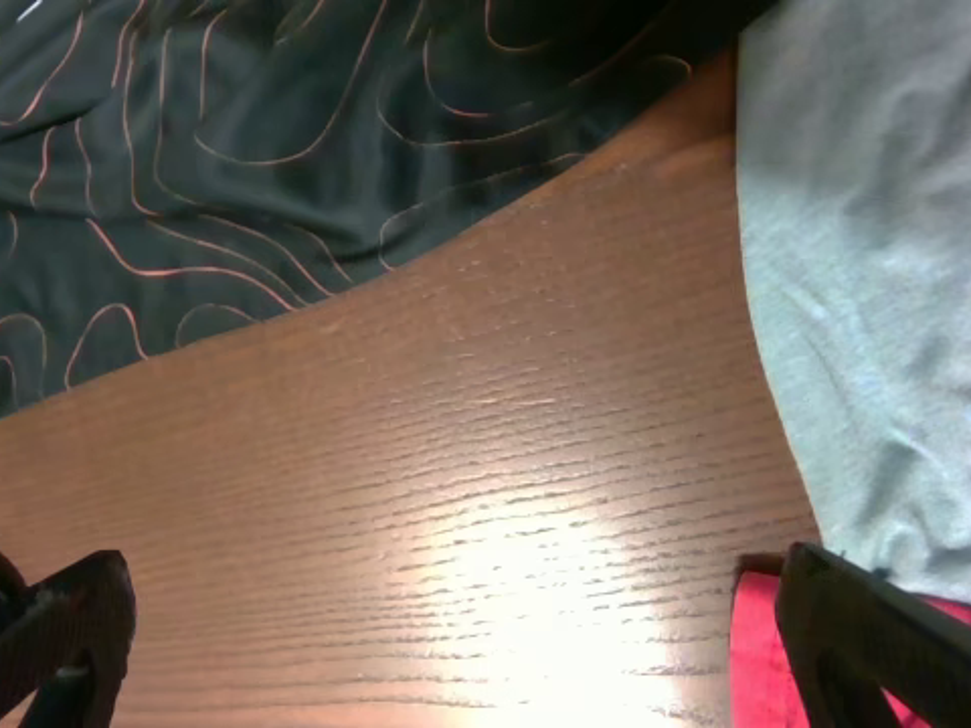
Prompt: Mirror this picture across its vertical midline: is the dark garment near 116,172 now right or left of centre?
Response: right

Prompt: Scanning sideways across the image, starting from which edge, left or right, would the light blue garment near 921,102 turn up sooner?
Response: right

